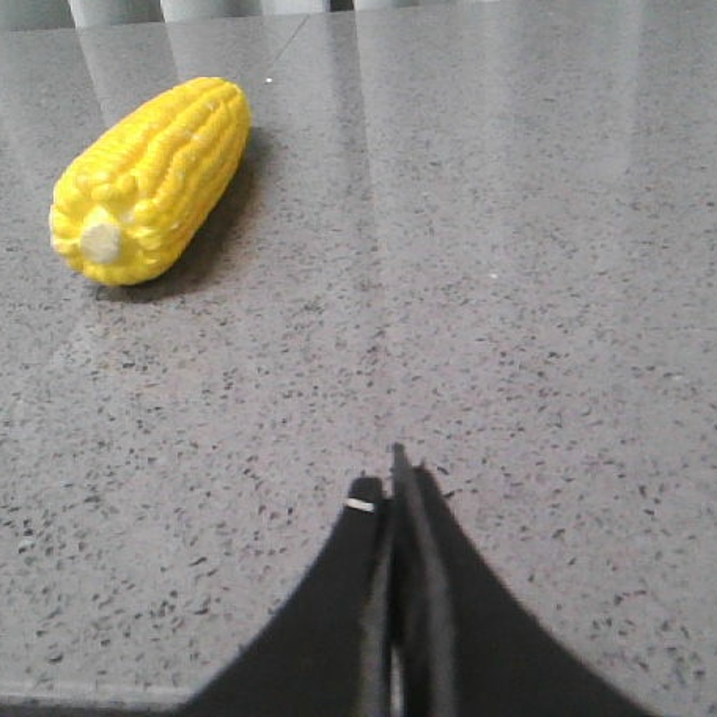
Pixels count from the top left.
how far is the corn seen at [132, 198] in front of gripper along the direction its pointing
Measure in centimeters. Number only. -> 16.6
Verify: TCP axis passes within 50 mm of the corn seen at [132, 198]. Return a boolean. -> false
